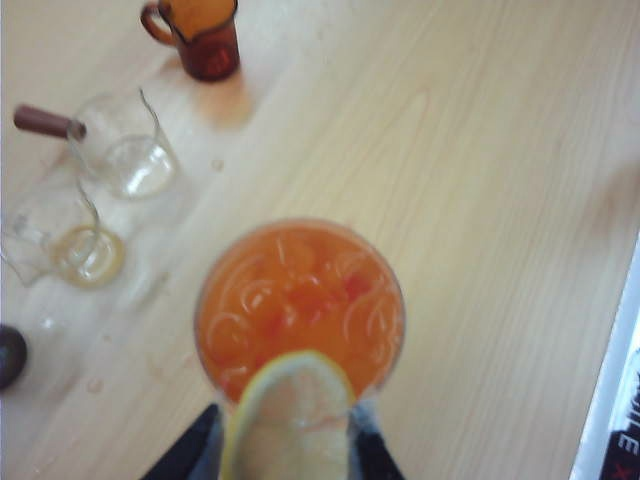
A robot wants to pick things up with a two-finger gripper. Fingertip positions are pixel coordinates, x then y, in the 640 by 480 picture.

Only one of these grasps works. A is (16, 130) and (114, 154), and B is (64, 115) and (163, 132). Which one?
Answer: A

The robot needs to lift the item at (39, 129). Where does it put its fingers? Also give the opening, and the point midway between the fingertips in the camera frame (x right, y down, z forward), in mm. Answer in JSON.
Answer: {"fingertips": [[11, 125], [120, 158]], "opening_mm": 89, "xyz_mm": [-203, -77, 352]}

